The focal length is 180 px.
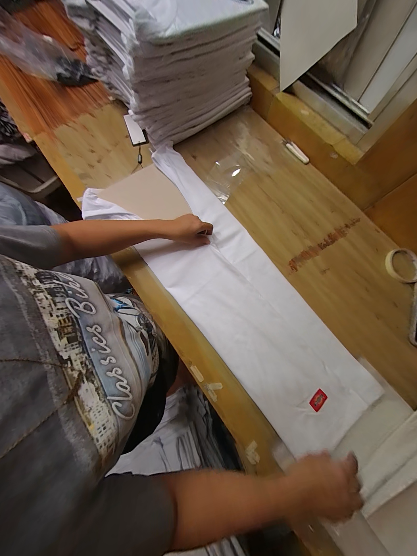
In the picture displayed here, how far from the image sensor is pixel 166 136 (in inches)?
19.50

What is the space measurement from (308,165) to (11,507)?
0.758 meters

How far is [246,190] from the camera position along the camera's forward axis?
0.481 meters

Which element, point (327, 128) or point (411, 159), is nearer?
point (411, 159)

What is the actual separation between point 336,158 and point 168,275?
1.733ft

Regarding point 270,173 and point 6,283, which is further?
point 270,173

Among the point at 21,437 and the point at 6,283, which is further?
the point at 6,283

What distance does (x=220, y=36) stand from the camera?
39.5 centimetres

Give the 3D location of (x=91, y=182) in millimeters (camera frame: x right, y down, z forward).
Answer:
(-327, -268, 501)

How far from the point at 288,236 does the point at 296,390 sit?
35.3 centimetres

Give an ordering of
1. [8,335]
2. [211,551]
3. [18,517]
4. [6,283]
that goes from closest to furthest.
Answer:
[18,517], [8,335], [6,283], [211,551]

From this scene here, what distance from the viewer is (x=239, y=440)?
1.199 ft

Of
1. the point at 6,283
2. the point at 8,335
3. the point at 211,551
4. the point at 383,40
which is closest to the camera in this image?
the point at 8,335

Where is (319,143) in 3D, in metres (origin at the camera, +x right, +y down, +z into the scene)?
(0.296, -0.360, 0.478)

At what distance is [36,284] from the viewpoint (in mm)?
196

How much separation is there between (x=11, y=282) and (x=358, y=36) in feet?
2.393

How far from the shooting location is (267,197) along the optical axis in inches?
19.23

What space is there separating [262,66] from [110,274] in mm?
1002

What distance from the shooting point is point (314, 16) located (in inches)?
16.42

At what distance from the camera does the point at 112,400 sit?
0.196 m

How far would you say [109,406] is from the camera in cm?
19.0

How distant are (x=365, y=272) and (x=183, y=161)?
0.566 m

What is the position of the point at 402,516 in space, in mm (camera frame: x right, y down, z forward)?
(350, 432, 324)
